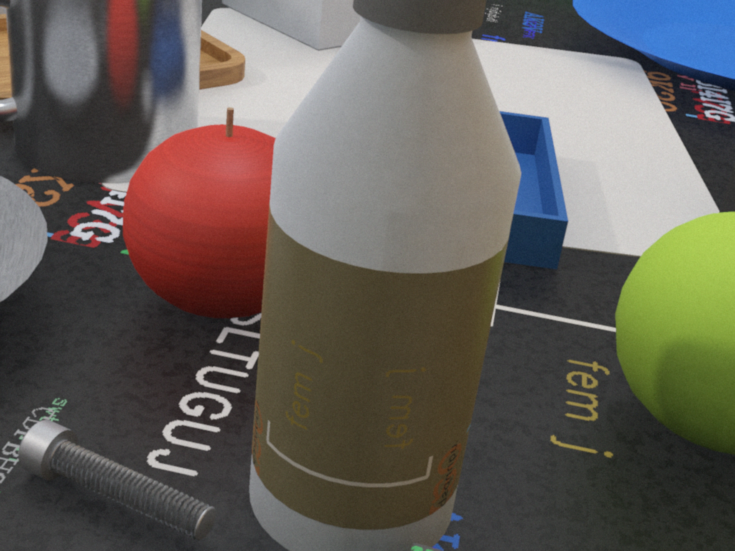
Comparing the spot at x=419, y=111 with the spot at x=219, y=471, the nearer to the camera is the spot at x=419, y=111.
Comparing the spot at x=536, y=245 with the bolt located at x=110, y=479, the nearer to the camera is the bolt located at x=110, y=479.
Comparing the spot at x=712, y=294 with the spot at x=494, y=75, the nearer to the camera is the spot at x=712, y=294.
